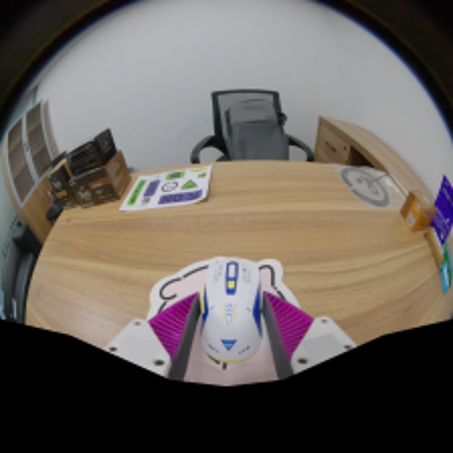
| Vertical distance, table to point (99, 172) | 9 centimeters. |
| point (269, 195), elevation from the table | 0 centimeters. |
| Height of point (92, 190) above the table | 5 centimeters. |
